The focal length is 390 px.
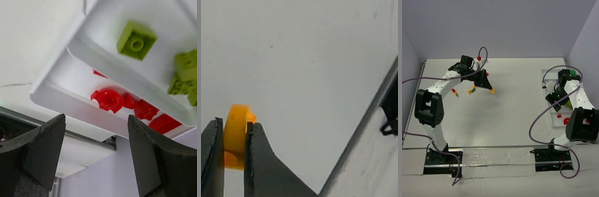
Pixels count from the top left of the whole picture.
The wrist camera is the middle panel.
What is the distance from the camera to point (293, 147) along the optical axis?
0.42 meters

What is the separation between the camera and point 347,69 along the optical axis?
0.48m

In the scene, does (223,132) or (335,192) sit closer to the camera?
(223,132)

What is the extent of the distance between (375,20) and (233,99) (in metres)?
0.25

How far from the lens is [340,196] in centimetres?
50.7

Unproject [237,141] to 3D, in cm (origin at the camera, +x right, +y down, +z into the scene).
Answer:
(-1.9, 1.3, 11.7)

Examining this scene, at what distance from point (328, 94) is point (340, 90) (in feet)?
0.09

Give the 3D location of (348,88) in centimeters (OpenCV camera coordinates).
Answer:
(6.0, -1.3, 48.7)

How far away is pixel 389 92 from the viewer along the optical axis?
553 millimetres

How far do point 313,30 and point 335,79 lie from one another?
0.244 feet

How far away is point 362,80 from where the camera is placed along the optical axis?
509mm

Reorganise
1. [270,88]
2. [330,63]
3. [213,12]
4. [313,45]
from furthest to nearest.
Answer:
[330,63] > [313,45] > [270,88] > [213,12]

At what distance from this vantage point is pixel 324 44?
0.43m

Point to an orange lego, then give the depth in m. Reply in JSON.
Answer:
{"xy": [236, 130], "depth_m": 0.132}

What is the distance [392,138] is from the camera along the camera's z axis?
599mm

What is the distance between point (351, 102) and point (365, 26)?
0.10 m

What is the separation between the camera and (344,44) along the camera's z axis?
0.46 metres

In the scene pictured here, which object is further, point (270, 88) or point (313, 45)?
point (313, 45)
